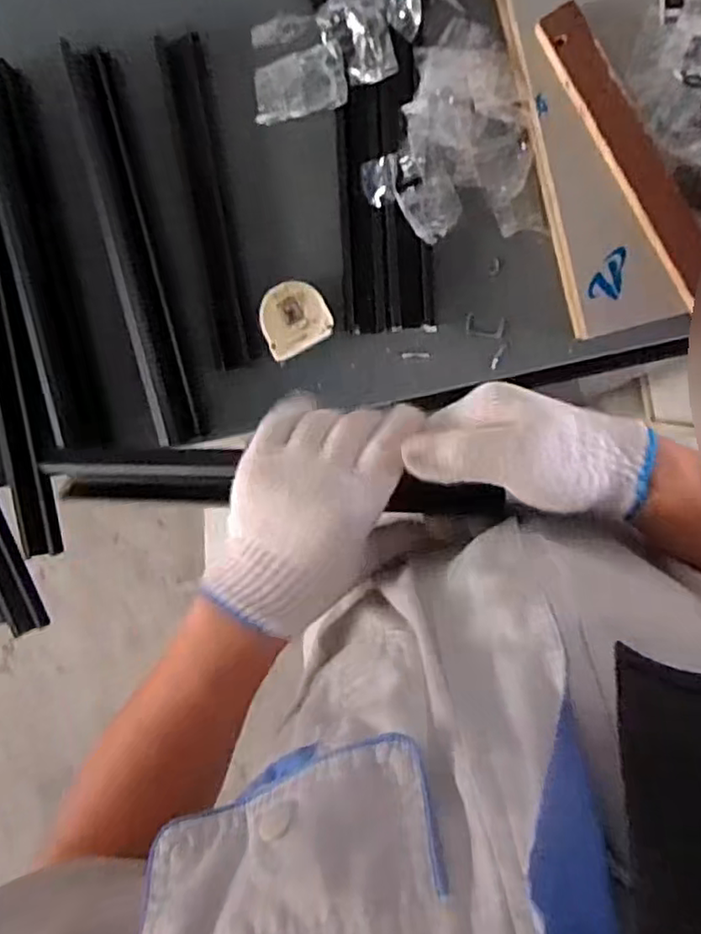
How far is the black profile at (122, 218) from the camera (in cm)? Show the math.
Endpoints: (83, 51), (179, 443)
Actual size ≈ 39.6 cm
Size in pixels = sqrt((179 - 83)^2 + (443 - 51)^2) = 404 px
Focal length ≈ 640 px
Distance from the camera = focal length * actual size / size in pixels = 640 * 39.6 / 404 = 62.7 cm
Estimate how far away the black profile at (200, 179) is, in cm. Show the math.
Endpoints: (177, 37), (243, 365)
Actual size ≈ 32.8 cm
Size in pixels = sqrt((243 - 177)^2 + (365 - 37)^2) = 335 px
Distance from the camera = focal length * actual size / size in pixels = 640 * 32.8 / 335 = 62.7 cm
